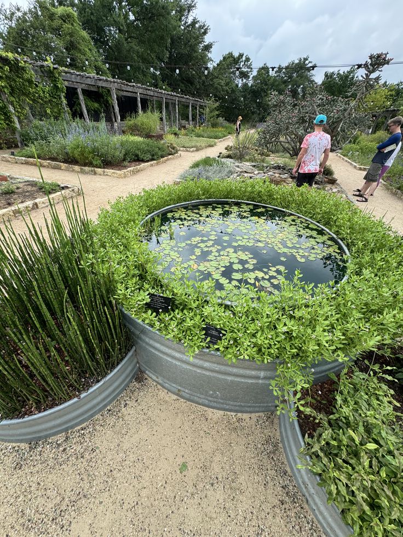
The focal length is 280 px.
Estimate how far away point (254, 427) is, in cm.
227.0
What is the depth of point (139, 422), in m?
2.278
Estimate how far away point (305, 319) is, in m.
2.038
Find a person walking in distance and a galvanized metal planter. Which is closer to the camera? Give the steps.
Person walking in distance: pixel (312, 154), depth: about 452.3 cm
Galvanized metal planter: pixel (209, 373), depth: about 218.5 cm
Comparison: 218.5 < 452.3
Closer to the camera: galvanized metal planter
